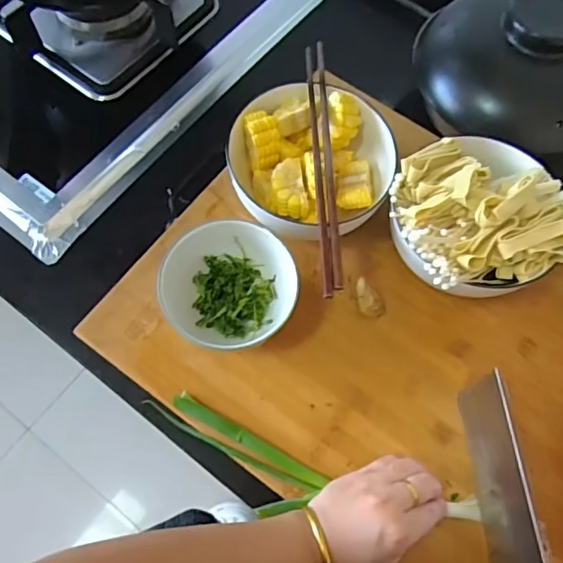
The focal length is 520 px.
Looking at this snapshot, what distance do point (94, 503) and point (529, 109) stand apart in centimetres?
124.2

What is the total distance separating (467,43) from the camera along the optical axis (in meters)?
0.50

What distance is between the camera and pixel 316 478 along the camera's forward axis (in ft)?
1.41

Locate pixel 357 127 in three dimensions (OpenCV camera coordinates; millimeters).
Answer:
(71, -143, 483)

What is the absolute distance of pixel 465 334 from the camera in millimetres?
480

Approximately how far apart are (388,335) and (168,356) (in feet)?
0.66

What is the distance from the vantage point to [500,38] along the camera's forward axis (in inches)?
18.98

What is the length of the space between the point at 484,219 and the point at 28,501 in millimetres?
1176

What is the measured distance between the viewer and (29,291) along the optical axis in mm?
497

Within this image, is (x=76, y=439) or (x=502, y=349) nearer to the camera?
(x=502, y=349)

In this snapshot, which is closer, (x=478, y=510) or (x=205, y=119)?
(x=478, y=510)

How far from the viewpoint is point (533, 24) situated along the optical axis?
18.45 inches

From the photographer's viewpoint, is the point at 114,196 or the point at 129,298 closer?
the point at 129,298

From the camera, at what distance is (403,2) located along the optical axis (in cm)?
65.6

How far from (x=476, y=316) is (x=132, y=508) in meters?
1.15

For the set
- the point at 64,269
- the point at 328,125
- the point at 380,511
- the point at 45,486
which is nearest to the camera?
the point at 380,511

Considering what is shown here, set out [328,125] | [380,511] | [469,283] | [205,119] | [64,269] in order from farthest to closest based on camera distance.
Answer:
1. [205,119]
2. [64,269]
3. [328,125]
4. [469,283]
5. [380,511]

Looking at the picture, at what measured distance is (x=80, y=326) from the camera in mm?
471

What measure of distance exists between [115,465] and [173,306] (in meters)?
1.05

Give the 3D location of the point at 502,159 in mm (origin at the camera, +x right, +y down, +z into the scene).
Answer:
(195, -107, 458)

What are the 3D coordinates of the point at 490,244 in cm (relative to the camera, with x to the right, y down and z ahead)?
(16.8, -3.0, 41.7)

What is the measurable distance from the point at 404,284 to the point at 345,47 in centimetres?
33.8

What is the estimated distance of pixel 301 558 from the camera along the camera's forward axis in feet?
1.18
